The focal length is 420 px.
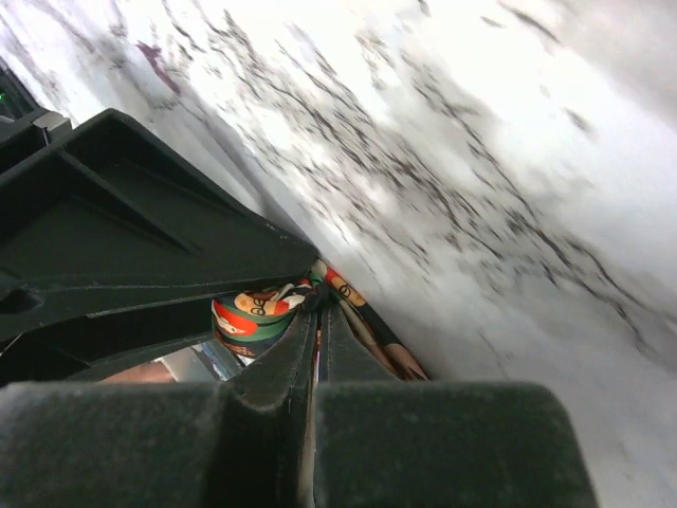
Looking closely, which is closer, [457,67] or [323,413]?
[323,413]

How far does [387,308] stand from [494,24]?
3.33 inches

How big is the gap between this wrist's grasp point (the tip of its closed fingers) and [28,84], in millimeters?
385

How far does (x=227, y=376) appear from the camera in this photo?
385 millimetres

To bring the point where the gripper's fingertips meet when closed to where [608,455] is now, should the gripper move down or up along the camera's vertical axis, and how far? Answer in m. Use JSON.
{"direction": "down", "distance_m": 0.026}

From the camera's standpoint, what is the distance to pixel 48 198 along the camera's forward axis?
119mm

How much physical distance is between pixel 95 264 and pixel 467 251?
0.327 feet

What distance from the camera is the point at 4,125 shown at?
0.125m

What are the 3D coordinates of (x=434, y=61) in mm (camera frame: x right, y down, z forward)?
(17, -35, 75)

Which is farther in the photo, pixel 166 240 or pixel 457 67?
pixel 166 240

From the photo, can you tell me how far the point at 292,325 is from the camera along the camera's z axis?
0.117m

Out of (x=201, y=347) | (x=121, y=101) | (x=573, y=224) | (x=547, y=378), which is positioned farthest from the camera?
(x=201, y=347)

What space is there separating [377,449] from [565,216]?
5.9 centimetres

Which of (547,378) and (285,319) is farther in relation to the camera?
(285,319)

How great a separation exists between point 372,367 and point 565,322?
0.040 metres

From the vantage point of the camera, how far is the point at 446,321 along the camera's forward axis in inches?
4.40

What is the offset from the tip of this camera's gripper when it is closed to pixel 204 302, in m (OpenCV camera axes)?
(-0.048, -0.001, 0.015)

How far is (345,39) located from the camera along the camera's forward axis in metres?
0.087

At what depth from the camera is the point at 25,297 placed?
0.099m

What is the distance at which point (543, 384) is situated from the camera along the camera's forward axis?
0.322 ft

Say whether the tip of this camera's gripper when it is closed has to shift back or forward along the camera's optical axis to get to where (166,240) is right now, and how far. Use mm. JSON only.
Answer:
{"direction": "back", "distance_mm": 23}

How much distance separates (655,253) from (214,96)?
12.9 centimetres

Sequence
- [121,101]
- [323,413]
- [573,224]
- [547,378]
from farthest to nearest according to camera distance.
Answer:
[121,101] > [547,378] > [573,224] > [323,413]

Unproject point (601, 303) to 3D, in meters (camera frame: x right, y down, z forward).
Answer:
(0.048, 0.009, 0.076)

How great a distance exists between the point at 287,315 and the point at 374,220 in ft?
0.151

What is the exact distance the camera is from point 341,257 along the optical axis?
0.134 metres

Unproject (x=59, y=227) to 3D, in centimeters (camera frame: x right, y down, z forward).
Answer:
(-8.1, -0.8, 11.8)
